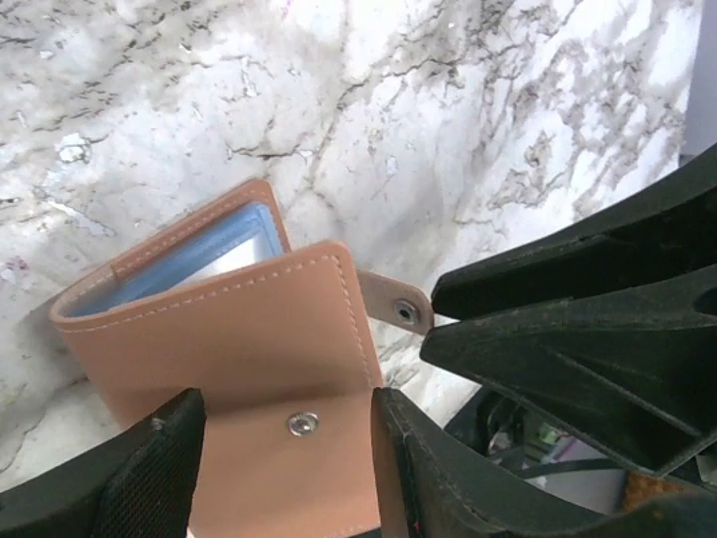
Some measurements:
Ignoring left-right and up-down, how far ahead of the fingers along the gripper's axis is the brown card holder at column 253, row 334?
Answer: 9 millimeters
